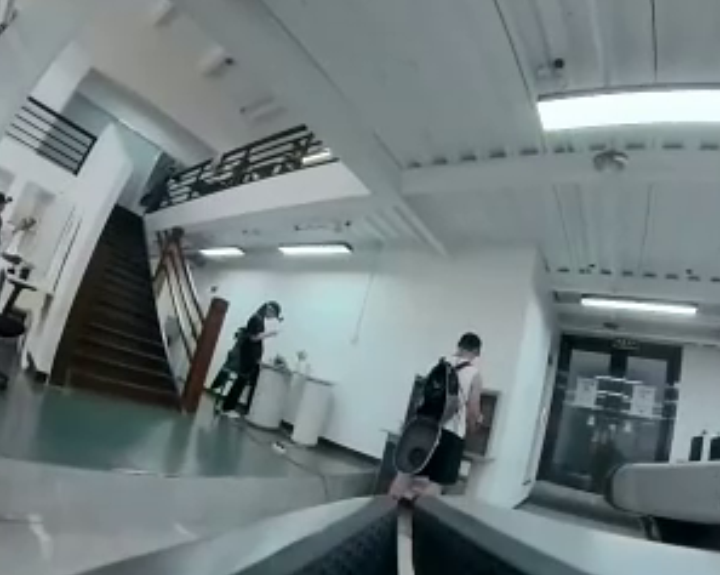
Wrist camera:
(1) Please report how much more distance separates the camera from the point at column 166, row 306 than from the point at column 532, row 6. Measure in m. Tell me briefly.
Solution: Looks like 3.54 metres.
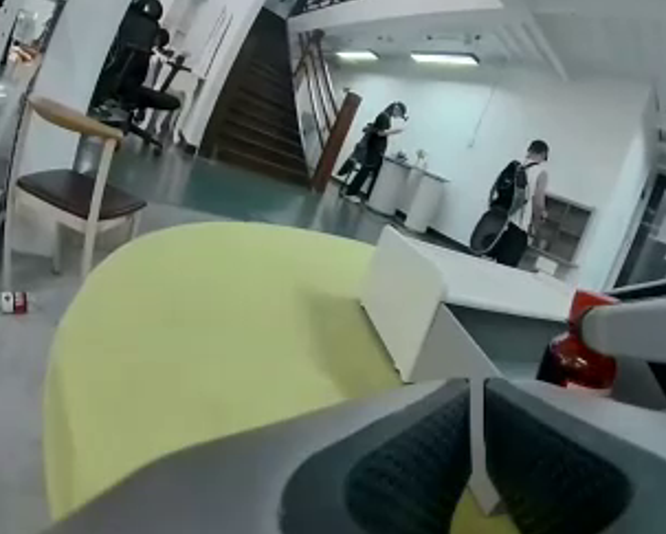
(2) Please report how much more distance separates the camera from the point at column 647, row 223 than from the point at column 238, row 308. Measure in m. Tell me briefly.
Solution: Looks like 3.31 metres.
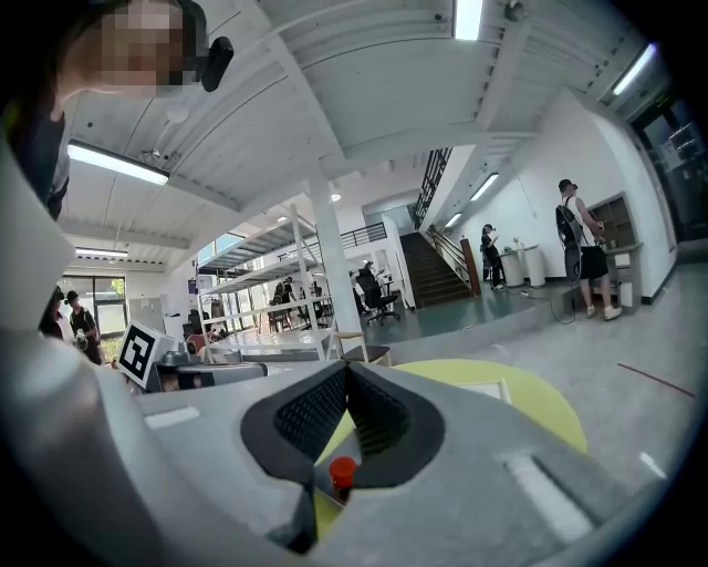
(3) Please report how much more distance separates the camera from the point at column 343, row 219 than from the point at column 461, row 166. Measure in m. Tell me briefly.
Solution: Looks like 4.83 metres.
